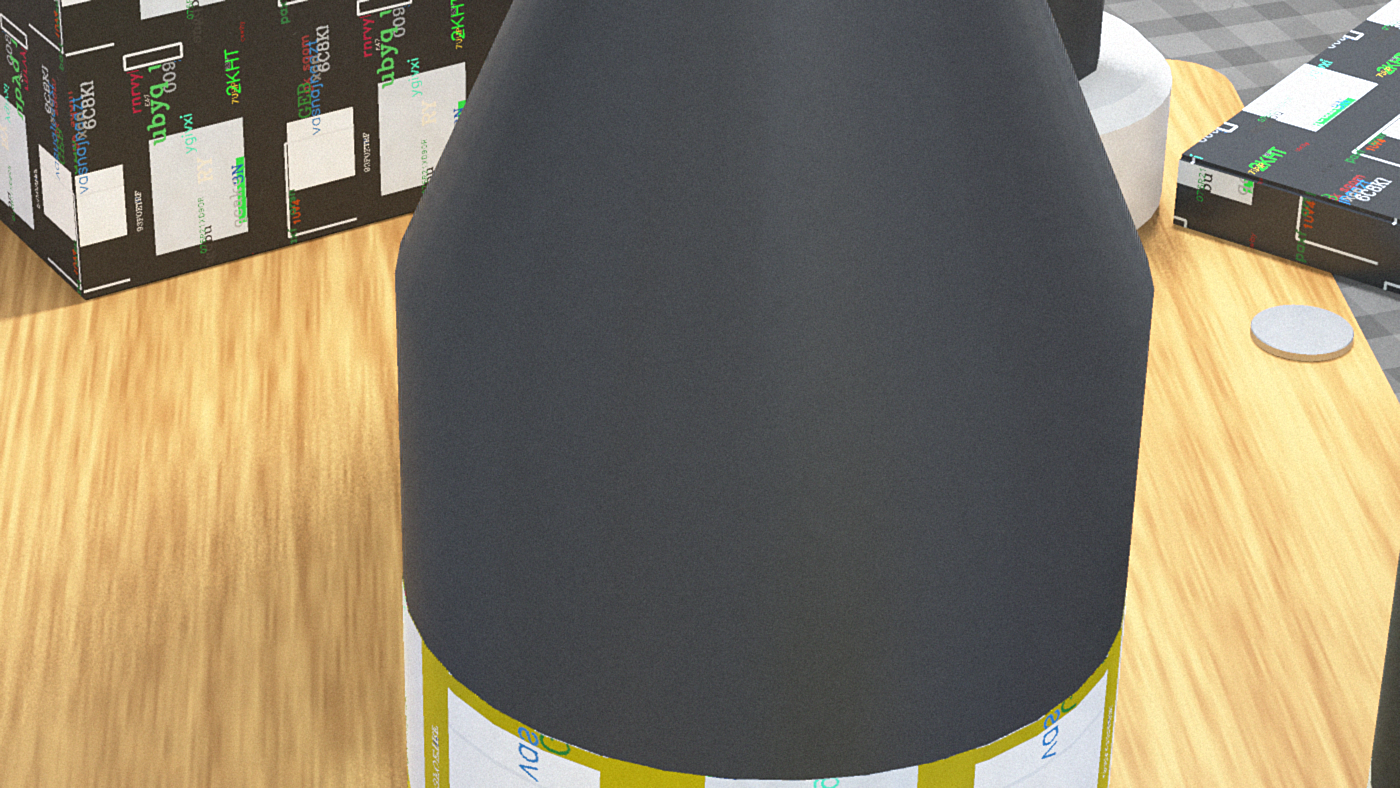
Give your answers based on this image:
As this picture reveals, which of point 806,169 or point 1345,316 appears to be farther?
point 1345,316

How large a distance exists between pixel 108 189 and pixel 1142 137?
217 millimetres

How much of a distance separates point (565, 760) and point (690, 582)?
0.089ft

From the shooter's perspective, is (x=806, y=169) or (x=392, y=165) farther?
(x=392, y=165)

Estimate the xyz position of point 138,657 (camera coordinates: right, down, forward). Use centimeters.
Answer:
(-9.9, 4.6, 62.5)

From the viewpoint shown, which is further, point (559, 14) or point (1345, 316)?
point (1345, 316)

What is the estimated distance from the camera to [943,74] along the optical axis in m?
0.325

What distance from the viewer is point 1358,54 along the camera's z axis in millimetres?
818

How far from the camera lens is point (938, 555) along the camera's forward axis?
0.333 meters

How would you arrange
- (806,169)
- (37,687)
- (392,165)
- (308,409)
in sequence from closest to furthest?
(806,169) → (37,687) → (308,409) → (392,165)

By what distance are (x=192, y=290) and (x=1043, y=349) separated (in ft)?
1.423

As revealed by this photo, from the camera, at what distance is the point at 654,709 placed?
34.0 centimetres

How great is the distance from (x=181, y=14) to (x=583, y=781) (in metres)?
0.401

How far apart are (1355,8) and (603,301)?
59.0 cm

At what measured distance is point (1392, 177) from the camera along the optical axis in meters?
0.763

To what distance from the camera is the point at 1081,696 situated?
358 millimetres

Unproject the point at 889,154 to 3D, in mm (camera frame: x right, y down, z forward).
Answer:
(17, -22, 323)

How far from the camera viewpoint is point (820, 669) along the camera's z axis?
336 millimetres

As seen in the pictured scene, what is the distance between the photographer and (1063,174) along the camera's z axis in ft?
1.103

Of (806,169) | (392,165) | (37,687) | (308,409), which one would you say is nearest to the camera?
(806,169)

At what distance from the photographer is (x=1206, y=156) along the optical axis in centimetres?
77.0

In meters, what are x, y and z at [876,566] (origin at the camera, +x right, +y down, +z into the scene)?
(0.016, 0.016, 0.332)

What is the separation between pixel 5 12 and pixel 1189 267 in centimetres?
25.4
